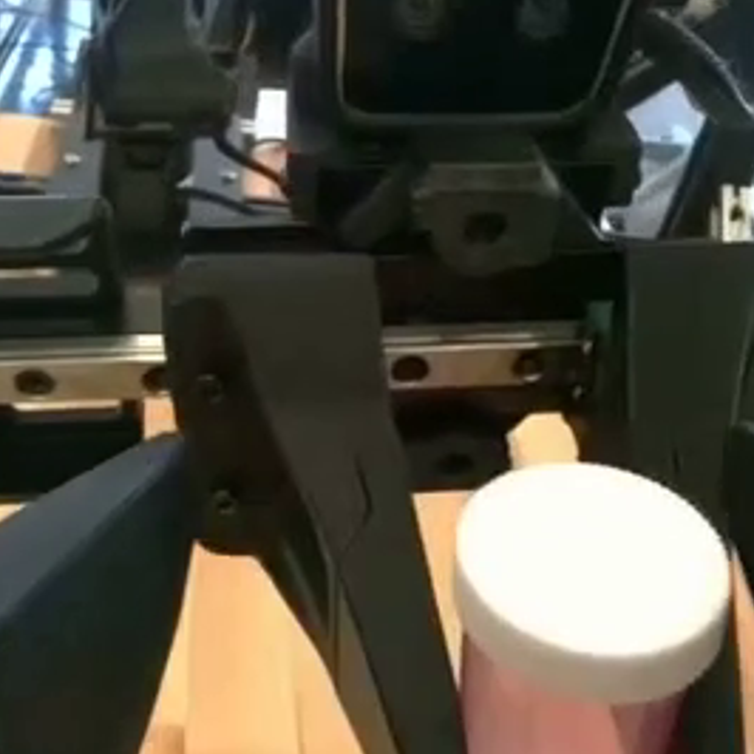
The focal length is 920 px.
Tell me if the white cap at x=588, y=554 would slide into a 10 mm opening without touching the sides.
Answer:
No
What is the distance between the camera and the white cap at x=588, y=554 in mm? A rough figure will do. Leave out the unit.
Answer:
86
